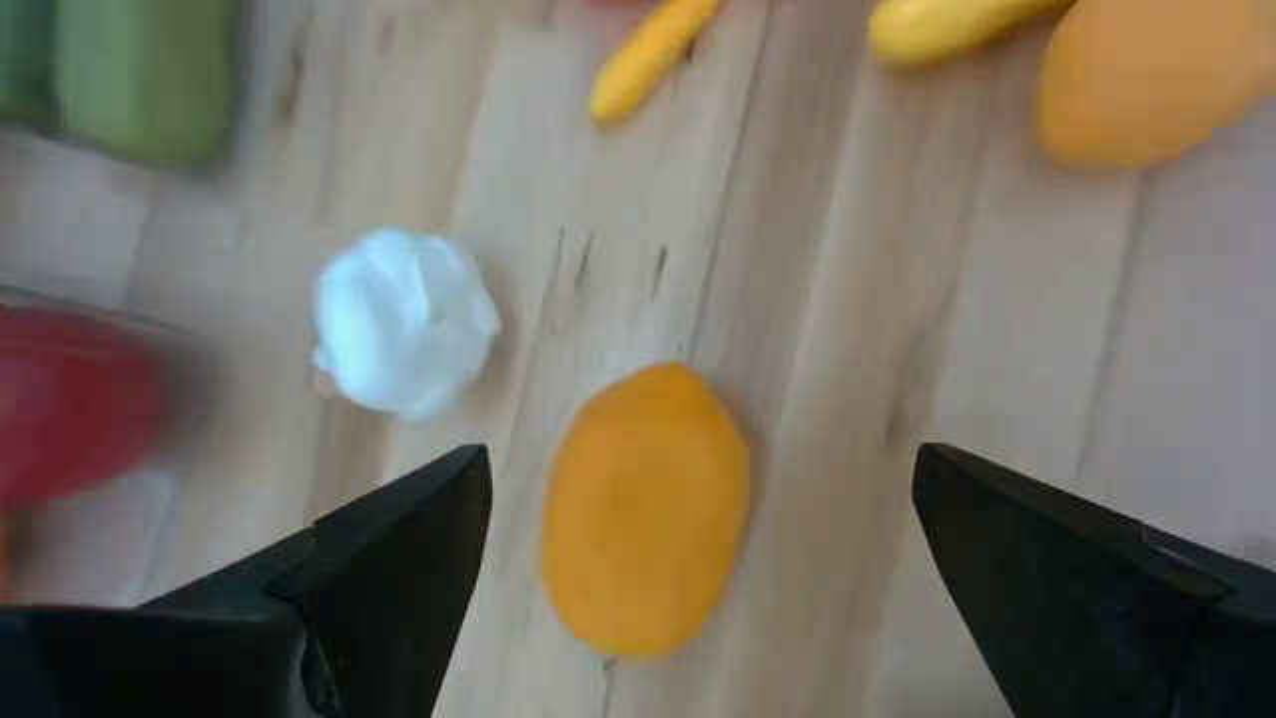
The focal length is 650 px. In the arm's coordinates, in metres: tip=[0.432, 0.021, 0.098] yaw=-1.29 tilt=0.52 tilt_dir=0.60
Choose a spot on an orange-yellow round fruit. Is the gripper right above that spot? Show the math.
Orange-yellow round fruit: at (648, 481)
Spot straight below the gripper: (724, 472)
Gap right in the picture ~ -0.018 m
Gap up in the picture ~ -0.002 m
Picture right, in the arm's axes = (cos(yaw), sin(yaw)) = (cos(-1.29), sin(-1.29)) = (0.277, -0.961)
Picture up, in the arm's axes = (-sin(yaw), cos(yaw)) = (0.961, 0.277)
Move = gap right * picture right + gap up * picture up = -0.018 * (0.277, -0.961) + (-0.002) * (0.961, 0.277) = (-0.007, 0.017) m
Goal = tip + move = (0.432, 0.021) + (-0.007, 0.017) = (0.425, 0.038) m
Length of the move = sqrt((-0.007)**2 + 0.017**2) = 0.018 m
Lined up (within 0.02 m)? 0.018 < 0.02, so yes
